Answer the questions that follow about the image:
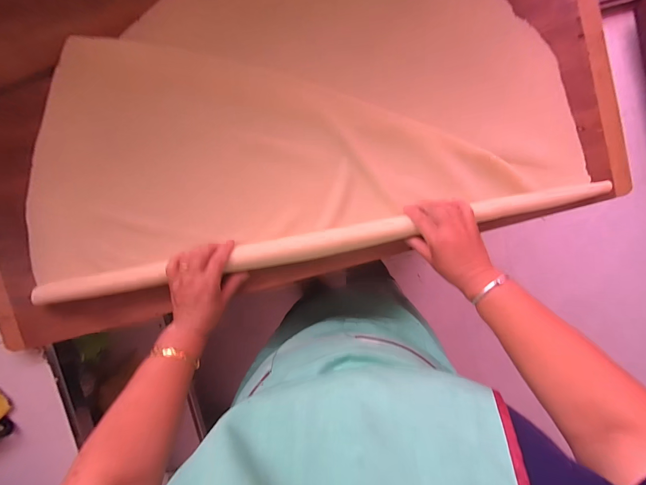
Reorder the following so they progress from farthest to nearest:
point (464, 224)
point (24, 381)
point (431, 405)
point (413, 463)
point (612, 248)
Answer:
point (612, 248), point (24, 381), point (464, 224), point (431, 405), point (413, 463)

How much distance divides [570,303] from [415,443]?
1.535m

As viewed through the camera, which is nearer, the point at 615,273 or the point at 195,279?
the point at 195,279

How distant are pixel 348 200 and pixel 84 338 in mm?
766

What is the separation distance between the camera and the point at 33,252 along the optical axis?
0.472 meters

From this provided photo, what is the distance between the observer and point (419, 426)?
0.642 feet

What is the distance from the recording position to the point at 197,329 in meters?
0.419

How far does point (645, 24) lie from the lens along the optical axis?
3.632ft

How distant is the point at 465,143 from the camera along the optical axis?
45.8 centimetres

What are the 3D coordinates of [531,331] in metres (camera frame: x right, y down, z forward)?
(0.245, 0.104, 0.361)

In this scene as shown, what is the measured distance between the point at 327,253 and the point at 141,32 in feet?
1.407

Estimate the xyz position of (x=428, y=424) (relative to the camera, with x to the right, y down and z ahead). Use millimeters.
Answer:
(68, 116, 197)

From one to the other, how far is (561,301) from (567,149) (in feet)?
3.779

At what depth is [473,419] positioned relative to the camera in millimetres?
195

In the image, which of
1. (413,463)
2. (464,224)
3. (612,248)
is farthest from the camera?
(612,248)

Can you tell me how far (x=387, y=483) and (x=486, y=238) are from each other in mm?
1266

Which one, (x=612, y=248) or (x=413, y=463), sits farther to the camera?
(x=612, y=248)

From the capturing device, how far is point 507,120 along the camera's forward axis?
1.635 ft

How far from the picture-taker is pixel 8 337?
485 millimetres

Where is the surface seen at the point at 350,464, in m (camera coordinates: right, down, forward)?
(0.016, 0.128, 0.177)

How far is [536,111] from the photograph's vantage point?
48.5 centimetres

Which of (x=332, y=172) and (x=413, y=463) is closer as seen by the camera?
(x=413, y=463)

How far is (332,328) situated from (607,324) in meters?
1.438
